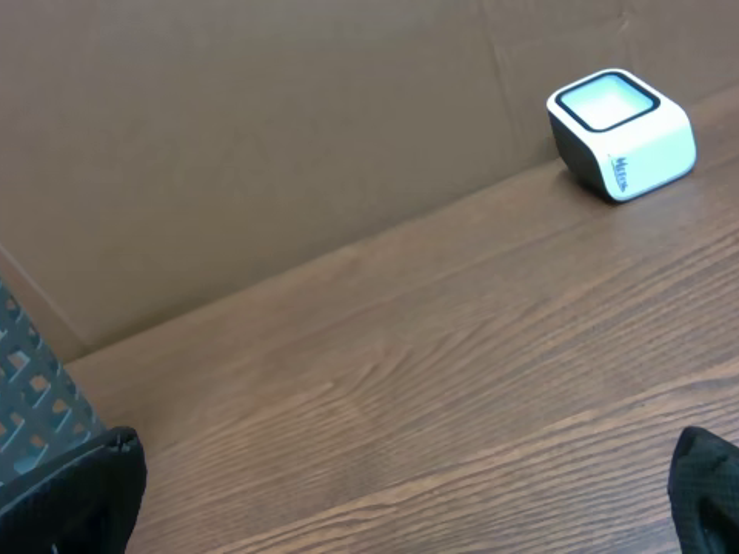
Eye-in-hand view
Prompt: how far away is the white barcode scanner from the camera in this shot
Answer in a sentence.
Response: From the look of it, the white barcode scanner is 44.5 centimeters from the camera.

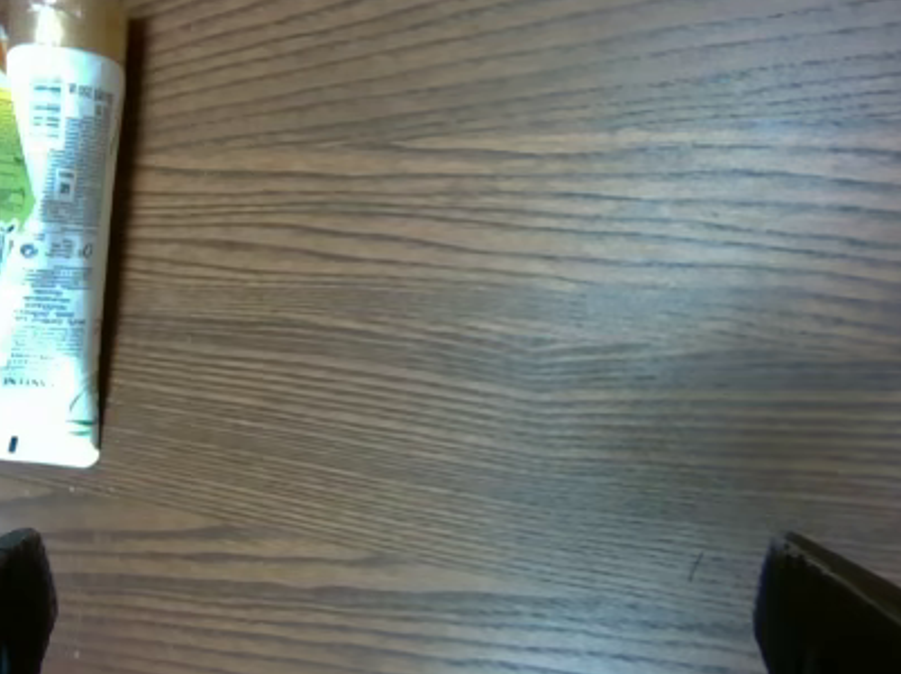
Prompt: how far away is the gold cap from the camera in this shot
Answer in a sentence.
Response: From the look of it, the gold cap is 29.7 centimeters from the camera.

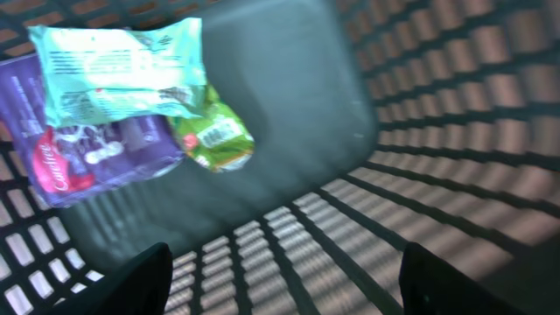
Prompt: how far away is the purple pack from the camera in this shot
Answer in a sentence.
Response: From the look of it, the purple pack is 24.0 centimeters from the camera.

